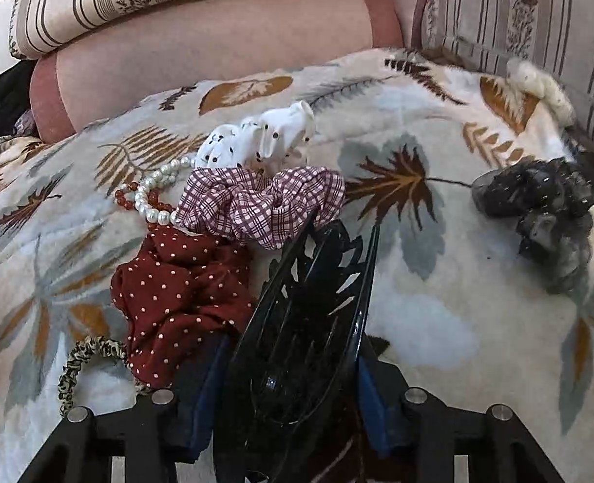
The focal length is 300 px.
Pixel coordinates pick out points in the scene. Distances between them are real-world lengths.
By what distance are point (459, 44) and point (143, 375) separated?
2.283 feet

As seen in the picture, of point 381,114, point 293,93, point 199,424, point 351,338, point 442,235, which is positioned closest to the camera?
point 199,424

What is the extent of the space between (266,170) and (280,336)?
111 mm

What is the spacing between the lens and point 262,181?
7.10 inches

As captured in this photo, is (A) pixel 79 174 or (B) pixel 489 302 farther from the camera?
(A) pixel 79 174

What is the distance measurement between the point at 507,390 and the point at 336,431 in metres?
0.09

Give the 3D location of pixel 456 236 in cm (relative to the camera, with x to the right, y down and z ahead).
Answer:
(10.4, -0.4, 17.6)

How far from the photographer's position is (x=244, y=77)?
17.99 inches

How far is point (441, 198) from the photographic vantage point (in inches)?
7.99

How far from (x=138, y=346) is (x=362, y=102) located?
13.24 inches

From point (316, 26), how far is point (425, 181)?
45.8 centimetres

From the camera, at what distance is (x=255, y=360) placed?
0.10 metres

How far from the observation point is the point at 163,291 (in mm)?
113

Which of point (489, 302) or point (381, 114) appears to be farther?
point (381, 114)

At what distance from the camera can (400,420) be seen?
2.59 inches

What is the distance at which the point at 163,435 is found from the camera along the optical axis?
0.06 m

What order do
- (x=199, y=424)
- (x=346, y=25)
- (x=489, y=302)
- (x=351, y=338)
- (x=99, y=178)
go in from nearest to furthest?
1. (x=199, y=424)
2. (x=351, y=338)
3. (x=489, y=302)
4. (x=99, y=178)
5. (x=346, y=25)

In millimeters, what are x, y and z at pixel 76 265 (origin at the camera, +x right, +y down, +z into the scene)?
(-161, 15, 175)

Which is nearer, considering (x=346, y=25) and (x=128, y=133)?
(x=128, y=133)

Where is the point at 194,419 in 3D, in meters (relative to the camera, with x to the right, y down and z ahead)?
(-0.027, 0.047, 0.066)

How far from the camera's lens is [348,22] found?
1.596 ft

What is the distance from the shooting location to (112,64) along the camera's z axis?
39.4 centimetres

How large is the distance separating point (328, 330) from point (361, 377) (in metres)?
0.03
